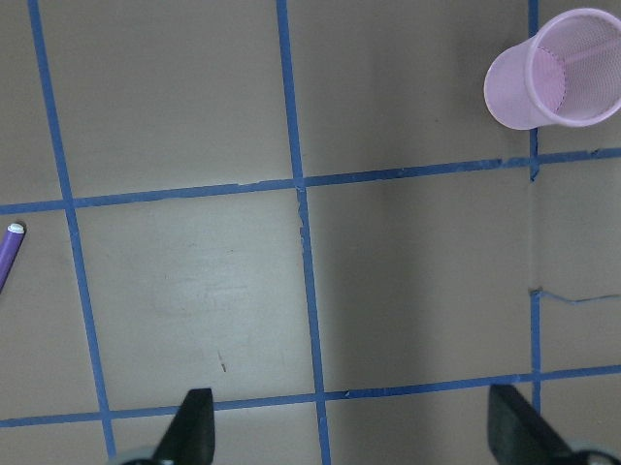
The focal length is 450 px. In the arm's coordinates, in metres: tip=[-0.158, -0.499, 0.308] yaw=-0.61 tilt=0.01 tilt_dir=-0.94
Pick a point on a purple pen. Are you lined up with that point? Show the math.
Purple pen: pixel (14, 236)
Spot straight below the gripper: (323, 252)
Gap right in the picture ≈ -0.320 m
Gap up in the picture ≈ 0.025 m
Picture right, in the arm's axes = (cos(yaw), sin(yaw)) = (cos(-0.61), sin(-0.61)) = (0.820, -0.573)
Picture up, in the arm's axes = (-sin(yaw), cos(yaw)) = (0.573, 0.820)
Move = gap right * picture right + gap up * picture up = -0.320 * (0.820, -0.573) + 0.025 * (0.573, 0.820) = (-0.248, 0.204) m
Target = tip + move = (-0.158, -0.499) + (-0.248, 0.204) = (-0.406, -0.295) m
Length of the move = sqrt((-0.248)^2 + 0.204^2) = 0.321 m
Lined up (within 0.02 m)? 0.321 >= 0.02, so no
